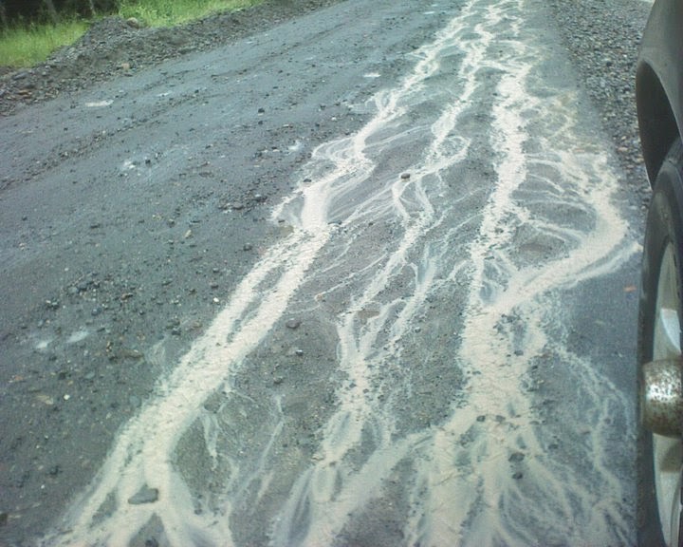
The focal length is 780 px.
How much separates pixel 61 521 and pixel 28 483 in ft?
0.80

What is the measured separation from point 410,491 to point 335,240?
1.89m

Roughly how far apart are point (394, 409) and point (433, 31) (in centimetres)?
599

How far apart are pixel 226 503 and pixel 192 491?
0.14m

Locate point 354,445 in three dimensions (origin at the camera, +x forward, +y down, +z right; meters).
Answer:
(2.77, 0.61, 0.05)

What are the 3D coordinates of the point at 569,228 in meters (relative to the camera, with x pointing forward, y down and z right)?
(4.14, -0.24, 1.21)

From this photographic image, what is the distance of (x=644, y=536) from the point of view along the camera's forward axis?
205cm

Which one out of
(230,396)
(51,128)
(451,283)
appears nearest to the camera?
(230,396)

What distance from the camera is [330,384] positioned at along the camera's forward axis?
3111 mm

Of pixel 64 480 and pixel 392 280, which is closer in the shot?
pixel 64 480

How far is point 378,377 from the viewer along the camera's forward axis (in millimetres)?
3131

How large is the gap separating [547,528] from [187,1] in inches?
435

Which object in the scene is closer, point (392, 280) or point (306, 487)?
point (306, 487)

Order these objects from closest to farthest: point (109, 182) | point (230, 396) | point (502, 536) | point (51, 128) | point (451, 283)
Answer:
point (502, 536) < point (230, 396) < point (451, 283) < point (109, 182) < point (51, 128)

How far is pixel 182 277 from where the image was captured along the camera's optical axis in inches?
153

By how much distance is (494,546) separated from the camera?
2.33m

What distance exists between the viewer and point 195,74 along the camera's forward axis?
287 inches

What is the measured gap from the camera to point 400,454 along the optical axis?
8.89 ft

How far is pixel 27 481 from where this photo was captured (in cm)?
269

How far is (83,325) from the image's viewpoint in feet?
11.7

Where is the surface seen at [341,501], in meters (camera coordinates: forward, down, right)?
(2.53, 0.74, 0.00)

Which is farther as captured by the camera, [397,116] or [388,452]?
[397,116]

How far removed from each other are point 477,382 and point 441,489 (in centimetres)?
60
